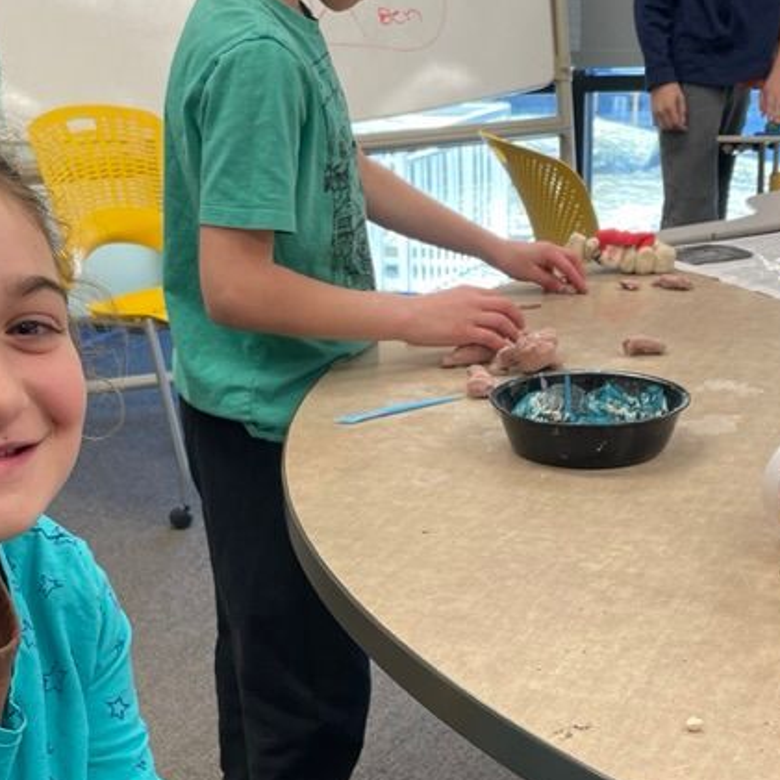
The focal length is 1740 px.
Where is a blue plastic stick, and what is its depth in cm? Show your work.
Location: (395, 410)
Edge pixels: (339, 421), (460, 395)
Apparent span = √((460 - 339)² + (421 - 395)²) = 124 px
Physical span ≈ 11.2 cm
Depth = focal length × physical span / apparent span = 1740 × 11.2 / 124 = 157.2 cm
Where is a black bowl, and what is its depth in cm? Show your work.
Location: (588, 434)
Edge pixels: (497, 415), (677, 421)
Apparent span = √((677 - 497)² + (421 - 415)²) = 180 px
Physical span ≈ 14.5 cm
Depth = focal length × physical span / apparent span = 1740 × 14.5 / 180 = 140.2 cm
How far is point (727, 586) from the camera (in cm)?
121.0
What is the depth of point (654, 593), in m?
1.20
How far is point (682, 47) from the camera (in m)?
3.98
